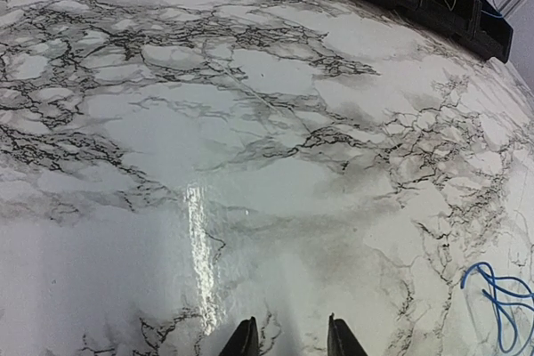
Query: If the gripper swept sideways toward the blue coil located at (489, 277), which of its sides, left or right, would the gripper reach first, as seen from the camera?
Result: left
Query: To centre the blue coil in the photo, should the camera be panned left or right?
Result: right
